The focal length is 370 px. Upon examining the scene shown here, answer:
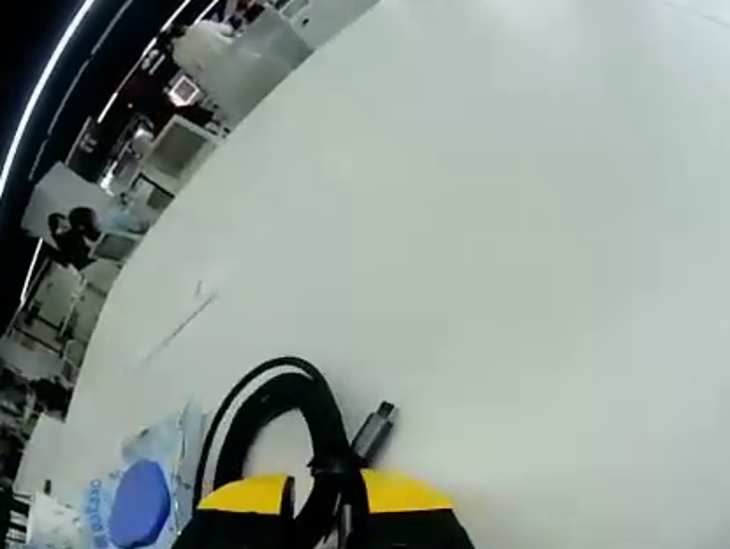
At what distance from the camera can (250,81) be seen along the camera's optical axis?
1295 millimetres

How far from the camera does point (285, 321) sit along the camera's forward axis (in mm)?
225

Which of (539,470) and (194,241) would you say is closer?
(539,470)

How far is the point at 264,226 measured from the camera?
328mm

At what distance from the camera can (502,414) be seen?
11.3cm

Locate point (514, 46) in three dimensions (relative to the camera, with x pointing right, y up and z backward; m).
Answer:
(0.117, 0.171, -0.225)

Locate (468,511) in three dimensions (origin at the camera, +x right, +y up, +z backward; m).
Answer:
(0.036, -0.075, -0.100)

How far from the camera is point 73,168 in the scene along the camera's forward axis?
2.741 metres

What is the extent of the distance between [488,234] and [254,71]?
144.6cm

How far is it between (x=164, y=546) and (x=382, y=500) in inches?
6.74

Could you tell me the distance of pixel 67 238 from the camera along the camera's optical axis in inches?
108.45

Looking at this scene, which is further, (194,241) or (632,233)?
(194,241)

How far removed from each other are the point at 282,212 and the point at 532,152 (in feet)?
0.715

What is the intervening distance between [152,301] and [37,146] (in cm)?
527.1

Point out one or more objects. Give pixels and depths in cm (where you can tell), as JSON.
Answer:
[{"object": "pouch", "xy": [138, 504], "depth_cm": 20.1}, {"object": "cable", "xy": [270, 407]}, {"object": "small plug", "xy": [377, 421], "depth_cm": 13.5}]

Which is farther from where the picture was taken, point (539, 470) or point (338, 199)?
point (338, 199)

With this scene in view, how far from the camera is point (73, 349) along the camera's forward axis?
3664 mm

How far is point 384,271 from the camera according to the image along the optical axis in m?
0.190
